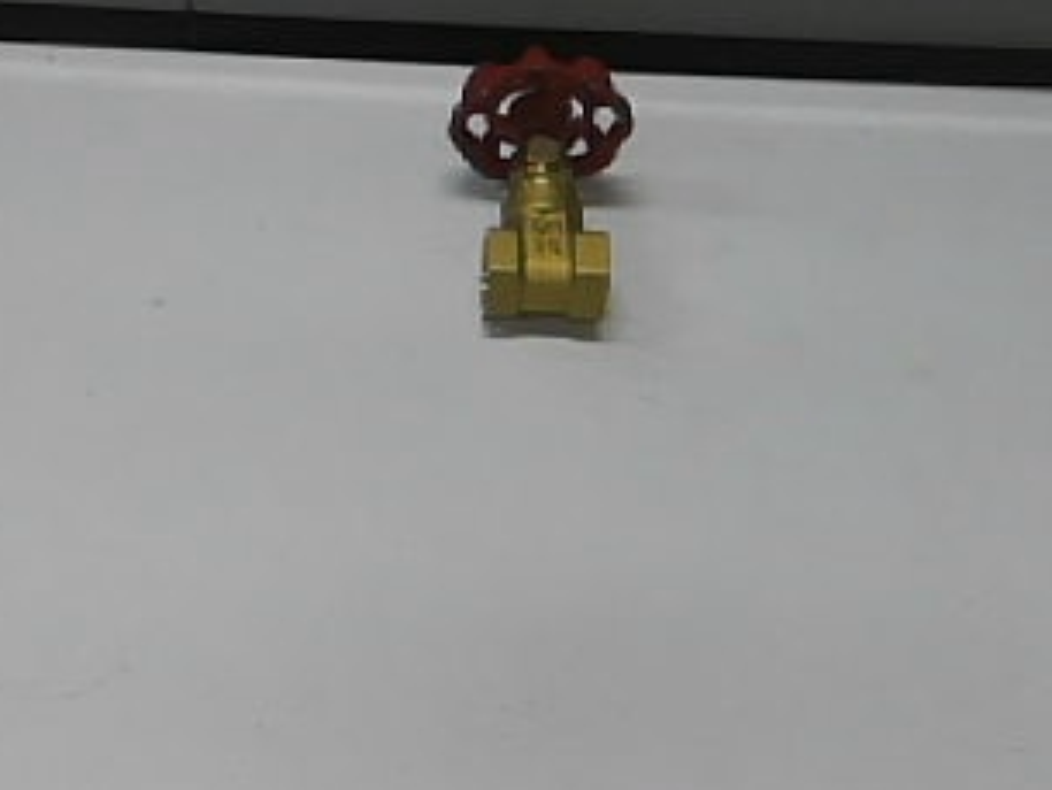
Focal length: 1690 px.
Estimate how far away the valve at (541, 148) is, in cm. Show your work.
Physical size ≈ 7.3 cm
Endpoints: (541, 50), (541, 315)
Size in the image = 315 - 50 = 265 px
Depth = focal length * physical size / size in the image = 1690 * 7.3 / 265 = 46.6 cm
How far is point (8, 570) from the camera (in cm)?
41.0
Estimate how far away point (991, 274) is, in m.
0.50
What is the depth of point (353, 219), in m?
0.50
